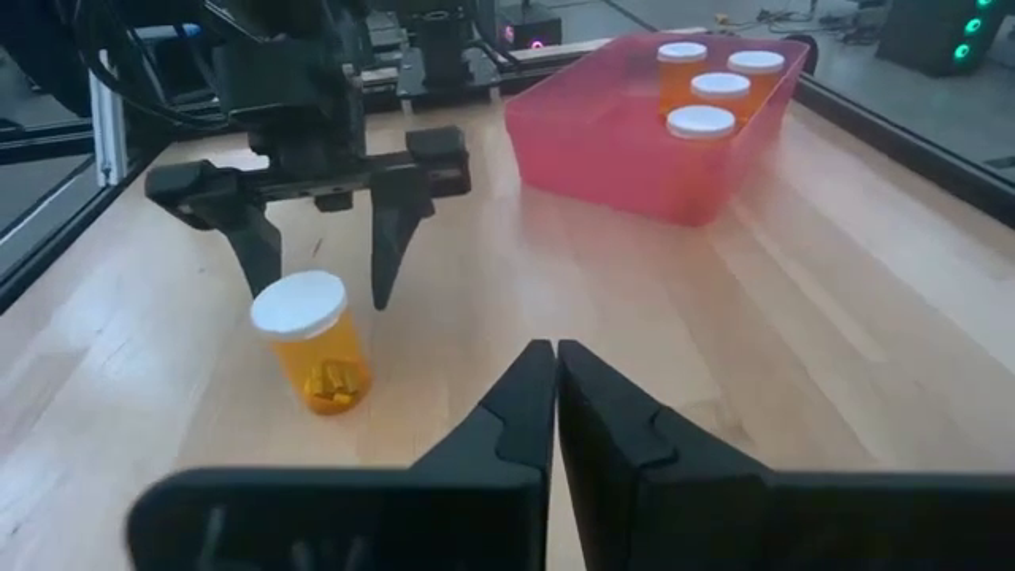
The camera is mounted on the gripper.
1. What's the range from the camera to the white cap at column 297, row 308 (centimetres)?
Estimated at 24.5 centimetres.
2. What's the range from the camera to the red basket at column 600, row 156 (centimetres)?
Estimated at 39.0 centimetres.
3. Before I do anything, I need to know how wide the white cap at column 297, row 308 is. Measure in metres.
0.046 metres
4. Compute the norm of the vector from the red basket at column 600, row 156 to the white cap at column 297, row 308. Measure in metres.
Roughly 0.249 metres in a straight line.
